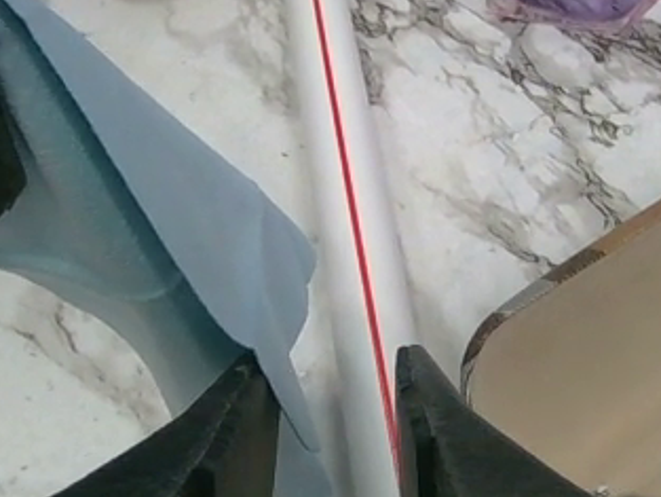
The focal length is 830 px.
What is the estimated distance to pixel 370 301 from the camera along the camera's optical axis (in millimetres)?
241

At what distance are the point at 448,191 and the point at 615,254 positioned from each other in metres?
0.09

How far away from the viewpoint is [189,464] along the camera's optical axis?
9.2cm

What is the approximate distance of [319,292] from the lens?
0.28 meters

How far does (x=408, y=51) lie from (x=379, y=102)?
0.095ft

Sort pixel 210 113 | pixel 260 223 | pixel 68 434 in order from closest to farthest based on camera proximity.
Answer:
1. pixel 260 223
2. pixel 68 434
3. pixel 210 113

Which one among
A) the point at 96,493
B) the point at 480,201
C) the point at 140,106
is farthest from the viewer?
the point at 480,201

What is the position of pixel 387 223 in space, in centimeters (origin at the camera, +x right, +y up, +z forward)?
(1.8, 0.8, 26.0)

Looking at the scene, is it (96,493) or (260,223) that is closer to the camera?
(96,493)

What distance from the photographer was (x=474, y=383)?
8.19 inches

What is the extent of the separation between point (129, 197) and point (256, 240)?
28 millimetres

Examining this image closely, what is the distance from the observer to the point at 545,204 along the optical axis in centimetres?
28.5

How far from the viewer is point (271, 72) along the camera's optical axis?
1.096 ft

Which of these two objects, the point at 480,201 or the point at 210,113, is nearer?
the point at 480,201

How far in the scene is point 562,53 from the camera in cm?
32.1

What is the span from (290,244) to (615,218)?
0.520ft

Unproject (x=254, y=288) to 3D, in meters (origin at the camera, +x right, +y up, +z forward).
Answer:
(-0.013, -0.007, 0.143)

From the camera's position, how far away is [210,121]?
32.4 cm

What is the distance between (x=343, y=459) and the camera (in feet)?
0.80

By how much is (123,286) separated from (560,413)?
0.15m

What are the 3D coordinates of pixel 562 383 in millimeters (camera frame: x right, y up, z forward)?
(65, -38, 230)

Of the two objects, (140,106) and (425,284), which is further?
(425,284)

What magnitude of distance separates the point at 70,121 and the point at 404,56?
0.762 feet
